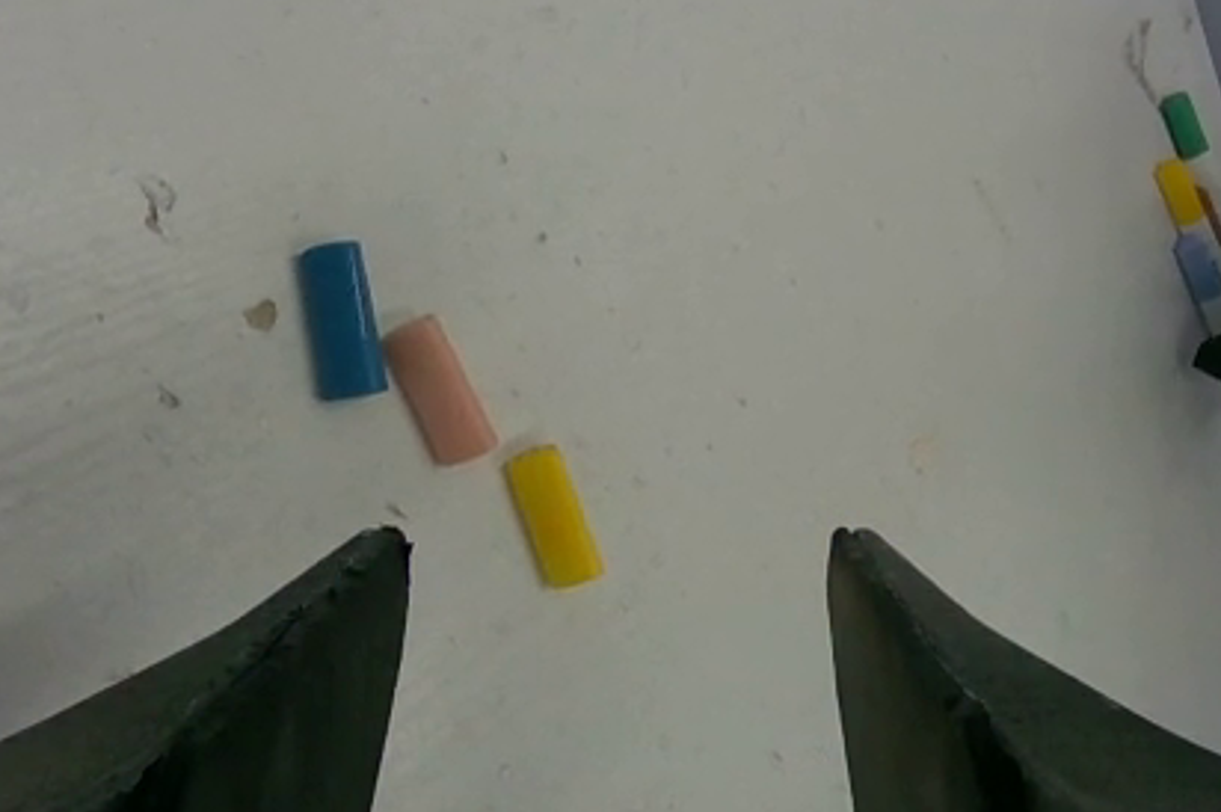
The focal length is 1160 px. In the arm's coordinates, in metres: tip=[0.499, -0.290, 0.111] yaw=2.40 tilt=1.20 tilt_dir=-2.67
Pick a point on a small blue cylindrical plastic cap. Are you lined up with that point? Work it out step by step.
Small blue cylindrical plastic cap: pixel (339, 312)
Spot straight below the gripper: (302, 565)
Offset right in the picture ≈ 0.000 m
Offset up in the picture ≈ 0.049 m
Picture right, in the arm's axes = (cos(yaw), sin(yaw)) = (cos(2.40), sin(2.40)) = (-0.737, 0.675)
Picture up, in the arm's axes = (-sin(yaw), cos(yaw)) = (-0.675, -0.737)
Move = offset right · picture right + offset up · picture up = 0.000 · (-0.737, 0.675) + 0.049 · (-0.675, -0.737) = (-0.033, -0.036) m
New position = tip + move = (0.499, -0.290) + (-0.033, -0.036) = (0.466, -0.326) m
Length of the move = √((-0.033)² + (-0.036)²) = 0.049 m
Lined up (within 0.02 m)? 0.049 ≥ 0.02, so no
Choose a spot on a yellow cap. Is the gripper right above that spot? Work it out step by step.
Yellow cap: pixel (1175, 179)
Spot straight below the gripper: (302, 565)
Offset right in the picture ≈ 0.396 m
Offset up in the picture ≈ 0.182 m
Picture right, in the arm's axes = (cos(yaw), sin(yaw)) = (cos(2.40), sin(2.40)) = (-0.737, 0.675)
Picture up, in the arm's axes = (-sin(yaw), cos(yaw)) = (-0.675, -0.737)
Move = offset right · picture right + offset up · picture up = 0.396 · (-0.737, 0.675) + 0.182 · (-0.675, -0.737) = (-0.415, 0.133) m
New position = tip + move = (0.499, -0.290) + (-0.415, 0.133) = (0.084, -0.157) m
Length of the move = √((-0.415)² + 0.133²) = 0.436 m
Lined up (within 0.02 m)? 0.436 ≥ 0.02, so no
